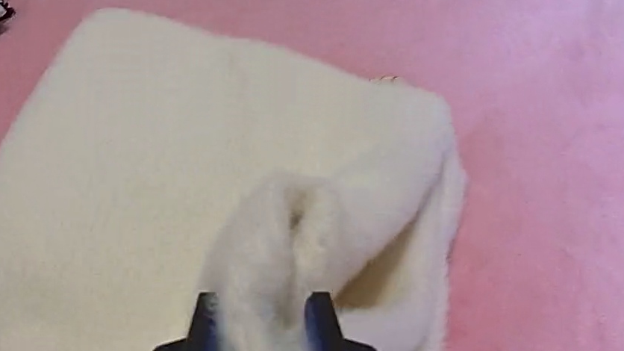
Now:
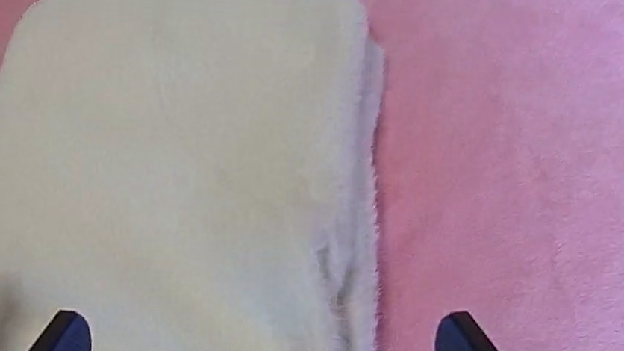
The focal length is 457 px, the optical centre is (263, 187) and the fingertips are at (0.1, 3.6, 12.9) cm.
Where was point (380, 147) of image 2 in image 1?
[453, 277]
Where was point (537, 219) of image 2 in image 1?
out of view
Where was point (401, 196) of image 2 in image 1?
[468, 332]
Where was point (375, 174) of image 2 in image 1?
[446, 302]
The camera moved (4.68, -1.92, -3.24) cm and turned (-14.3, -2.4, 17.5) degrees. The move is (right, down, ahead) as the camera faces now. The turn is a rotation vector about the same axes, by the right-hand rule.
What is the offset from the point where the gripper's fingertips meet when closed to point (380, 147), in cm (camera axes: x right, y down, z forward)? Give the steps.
Match in image 1: (453, 277)
Lens distortion: too large to triangulate
Estimated depth ~ 26.7 cm
Right of the camera ~ 7.0 cm
Down from the camera ~ -2.4 cm
Offset = (right, down, depth) - fingertips = (7.0, -2.4, 26.7) - (0.1, 3.6, 12.9) = (6.9, -6.0, 13.8) cm
Would the fingertips close on that exact spot? no
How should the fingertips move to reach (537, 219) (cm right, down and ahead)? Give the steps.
Match in image 1: out of view, so can't triangulate
Estimated depth ~ 22.1 cm
Right of the camera ~ 15.2 cm
Down from the camera ~ 1.7 cm
Offset = (right, down, depth) - fingertips = (15.2, 1.7, 22.1) - (0.1, 3.6, 12.9) = (15.1, -1.9, 9.2) cm
Would the fingertips close on that exact spot? no
